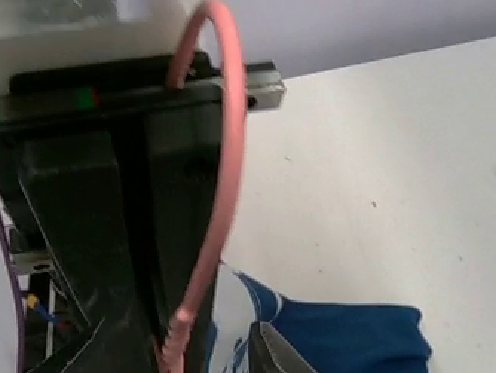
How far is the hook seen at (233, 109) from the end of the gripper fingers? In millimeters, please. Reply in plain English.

57 millimeters.

